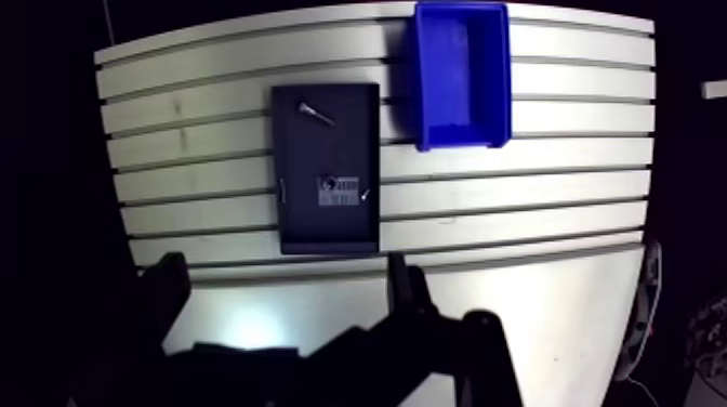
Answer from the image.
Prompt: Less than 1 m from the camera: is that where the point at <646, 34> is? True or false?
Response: True.

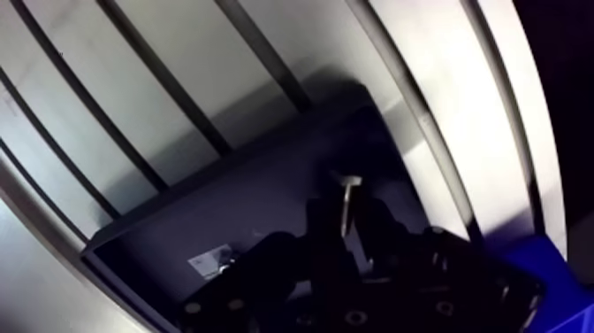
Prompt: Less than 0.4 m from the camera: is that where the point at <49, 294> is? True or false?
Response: True.

